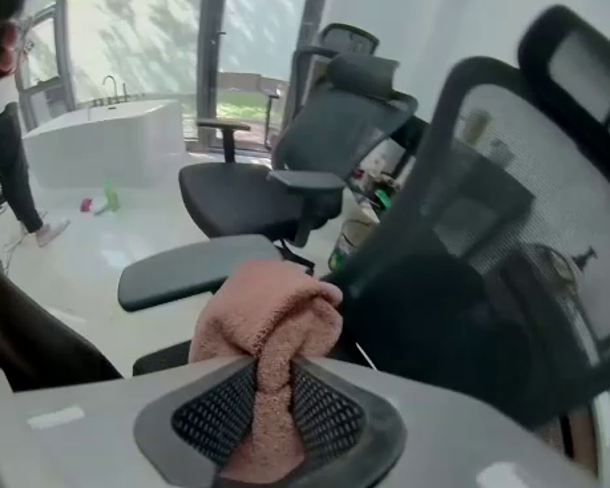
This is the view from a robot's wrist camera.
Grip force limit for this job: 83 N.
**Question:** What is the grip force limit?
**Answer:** The grip force limit is 83 N.

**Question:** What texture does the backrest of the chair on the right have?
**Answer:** It has a see-through mesh texture.

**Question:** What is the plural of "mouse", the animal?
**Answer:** The plural of "mouse" is "mice".

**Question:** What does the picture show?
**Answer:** A gripper holds a crumpled cloth in a bright room with office chairs, a white tub and large windows.

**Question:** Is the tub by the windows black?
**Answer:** No, it's white.

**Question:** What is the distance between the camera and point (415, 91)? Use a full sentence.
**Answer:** The z-distance from the camera to point (415, 91) is 124.2 centimetres.

